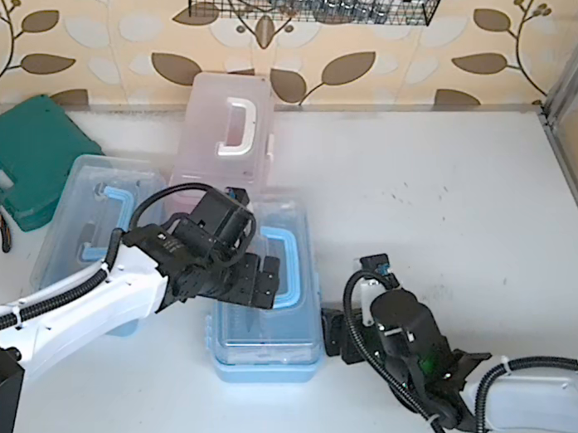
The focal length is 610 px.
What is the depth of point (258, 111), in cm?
105.9
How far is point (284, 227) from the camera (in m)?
0.909
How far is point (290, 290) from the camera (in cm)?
84.1
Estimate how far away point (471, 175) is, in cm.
112.8
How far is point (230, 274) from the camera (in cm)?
74.5
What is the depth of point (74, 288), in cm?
52.0
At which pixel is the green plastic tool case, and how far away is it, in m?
(36, 144), 1.112 m
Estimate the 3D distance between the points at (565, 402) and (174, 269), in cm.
36.4
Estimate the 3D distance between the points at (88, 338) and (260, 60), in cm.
75.8
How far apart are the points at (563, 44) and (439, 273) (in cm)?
51.3
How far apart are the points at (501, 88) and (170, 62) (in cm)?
66.0
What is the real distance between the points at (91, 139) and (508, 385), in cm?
80.3
